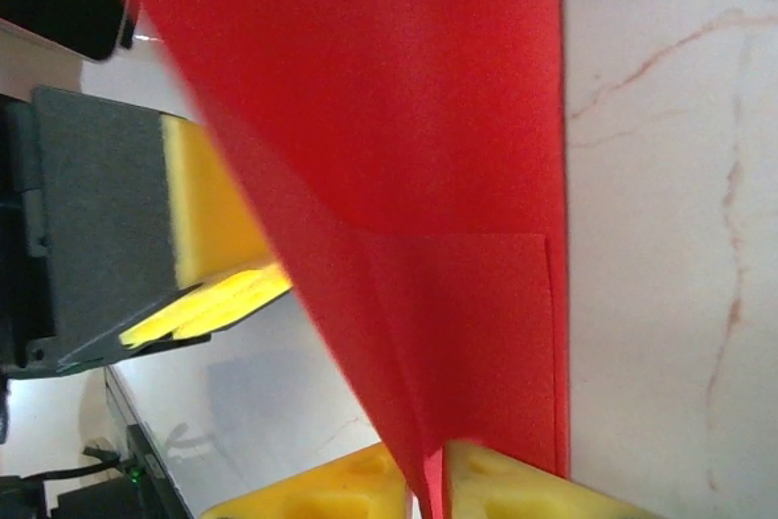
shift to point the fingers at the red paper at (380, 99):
left by 1 centimeter, then up by 6 centimeters
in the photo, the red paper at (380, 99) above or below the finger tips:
above
